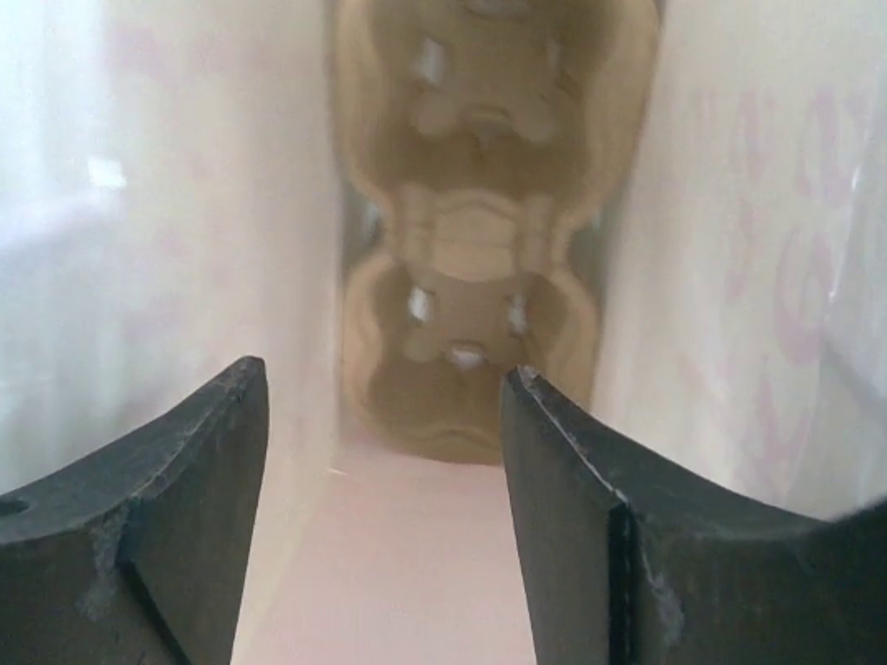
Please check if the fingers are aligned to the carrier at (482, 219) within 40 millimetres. No
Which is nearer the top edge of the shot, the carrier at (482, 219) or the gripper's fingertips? The carrier at (482, 219)
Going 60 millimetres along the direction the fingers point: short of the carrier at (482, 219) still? Yes
